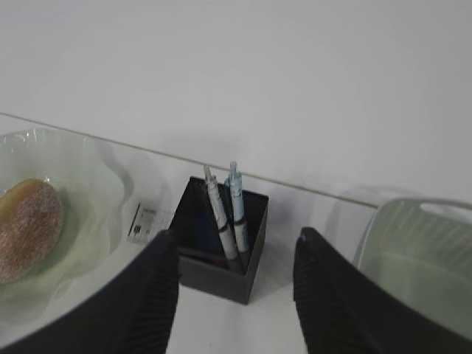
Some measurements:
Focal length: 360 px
The approach-axis offset between the TCP and the black pen holder at column 221, row 272 is 123 mm.
Lining my fingers up with the black pen holder at column 221, row 272 takes a sideways move of 8 mm left.
